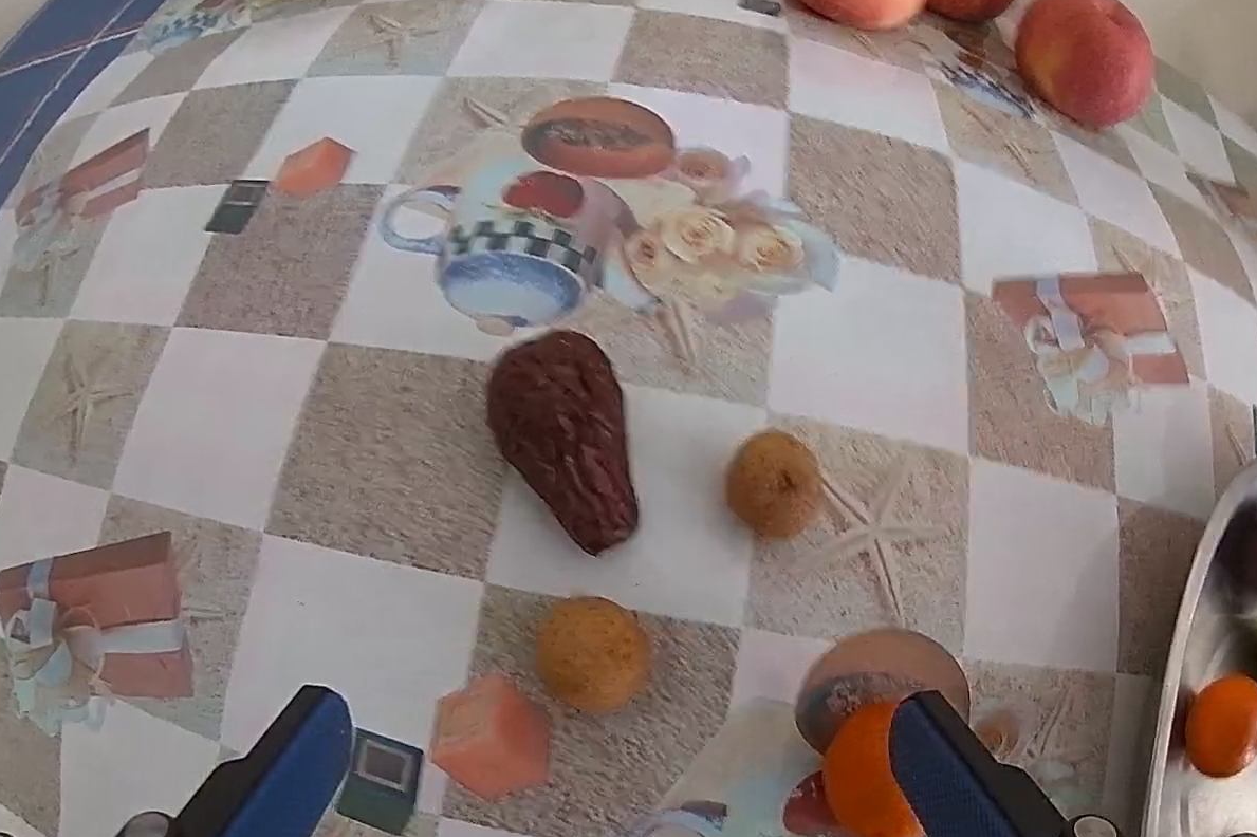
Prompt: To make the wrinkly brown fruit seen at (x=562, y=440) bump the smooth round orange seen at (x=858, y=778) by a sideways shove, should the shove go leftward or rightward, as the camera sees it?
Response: rightward

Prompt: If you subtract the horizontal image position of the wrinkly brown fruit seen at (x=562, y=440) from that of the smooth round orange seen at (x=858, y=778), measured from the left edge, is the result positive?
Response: yes

